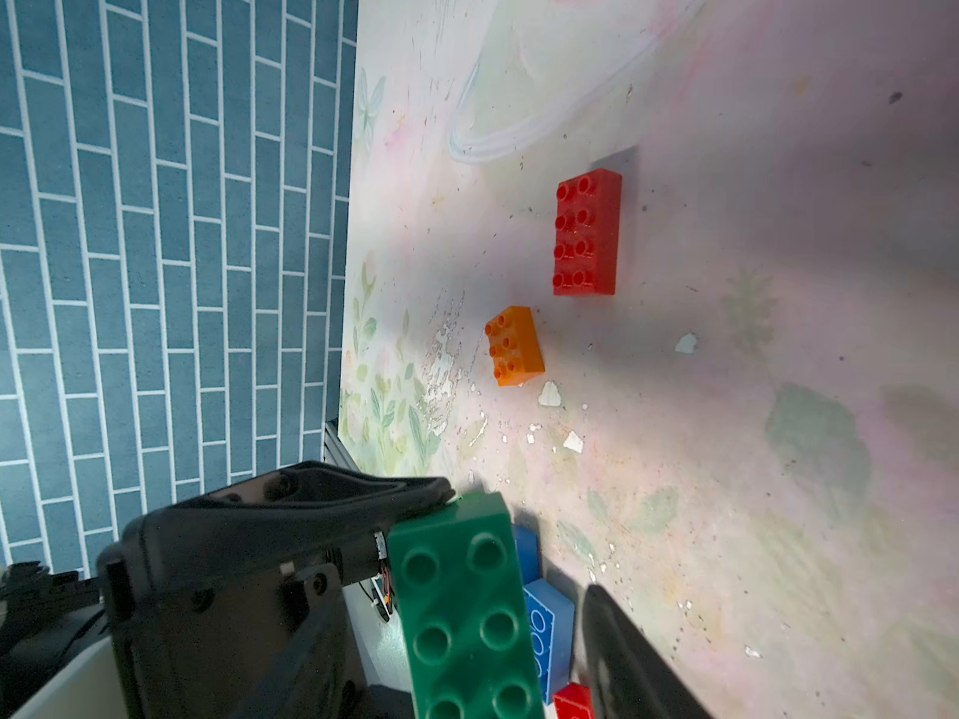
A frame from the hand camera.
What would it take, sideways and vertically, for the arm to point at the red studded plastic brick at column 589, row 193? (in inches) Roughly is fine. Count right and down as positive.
[3, -3]
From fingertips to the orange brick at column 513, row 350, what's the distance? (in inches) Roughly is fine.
8
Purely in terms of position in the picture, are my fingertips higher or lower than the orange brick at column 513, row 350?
Lower.
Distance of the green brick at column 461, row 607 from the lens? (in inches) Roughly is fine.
3
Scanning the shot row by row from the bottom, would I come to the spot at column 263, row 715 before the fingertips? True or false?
True.
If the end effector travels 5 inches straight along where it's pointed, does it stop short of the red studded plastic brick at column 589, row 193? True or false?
True.
